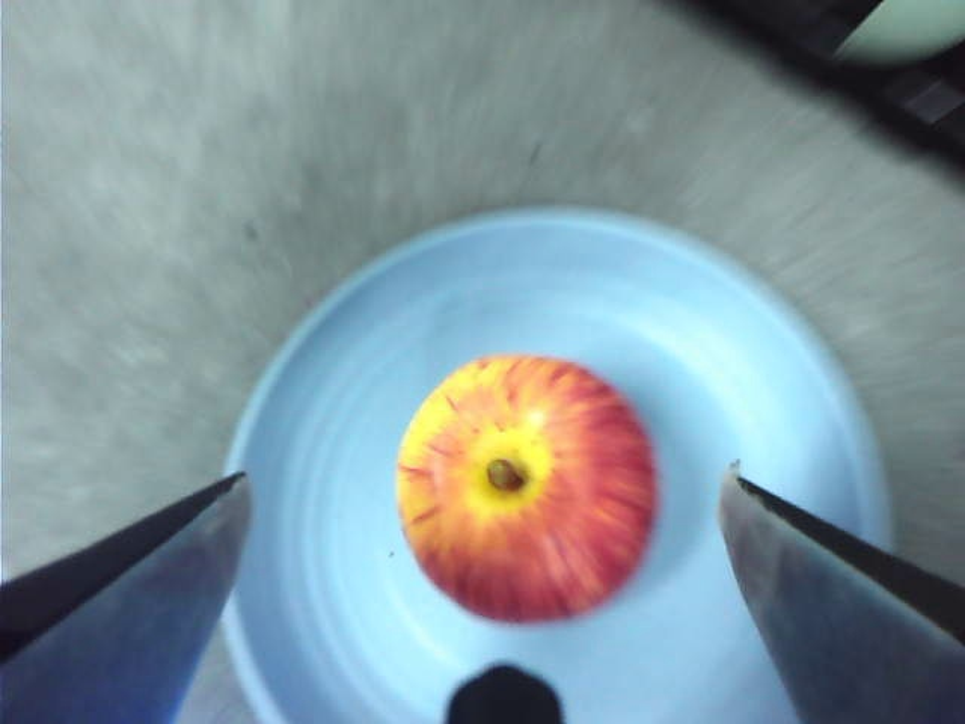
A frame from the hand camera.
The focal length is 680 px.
| the blue plate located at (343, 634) left-right relation to gripper | left |
| the blue plate depth along approach from the fingertips | 6 centimetres |
| the apple z distance from camera | 17 centimetres |
| fingertip-to-apple lateral offset | right 1 centimetre |
